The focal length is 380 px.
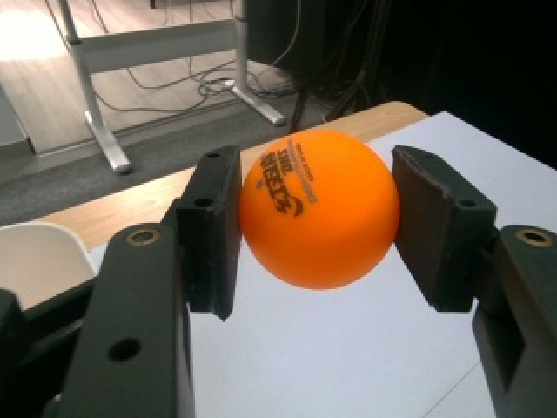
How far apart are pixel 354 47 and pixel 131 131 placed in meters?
1.123

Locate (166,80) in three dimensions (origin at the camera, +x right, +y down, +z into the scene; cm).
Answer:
(-66.8, -76.3, 227.2)

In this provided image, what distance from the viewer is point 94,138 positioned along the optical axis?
1.754m

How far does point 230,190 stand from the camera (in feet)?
0.306

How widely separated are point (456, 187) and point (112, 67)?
183.1 centimetres

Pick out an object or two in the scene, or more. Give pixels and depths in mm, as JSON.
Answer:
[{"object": "orange ping-pong ball", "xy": [319, 209], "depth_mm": 93}]

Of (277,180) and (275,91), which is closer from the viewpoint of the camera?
(277,180)

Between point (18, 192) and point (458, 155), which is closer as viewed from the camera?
point (458, 155)

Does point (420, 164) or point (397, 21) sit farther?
point (397, 21)

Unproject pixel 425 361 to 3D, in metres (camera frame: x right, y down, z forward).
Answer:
(0.124, 0.129, 0.313)

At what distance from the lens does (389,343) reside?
324 mm

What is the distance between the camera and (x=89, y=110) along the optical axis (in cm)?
169.5

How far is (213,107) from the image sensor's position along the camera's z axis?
2060mm

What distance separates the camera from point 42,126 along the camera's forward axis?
5.950 feet

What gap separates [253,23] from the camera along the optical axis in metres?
1.992

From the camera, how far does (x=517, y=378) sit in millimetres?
63

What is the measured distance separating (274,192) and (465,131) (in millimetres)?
618

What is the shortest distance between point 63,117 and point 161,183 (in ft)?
5.557
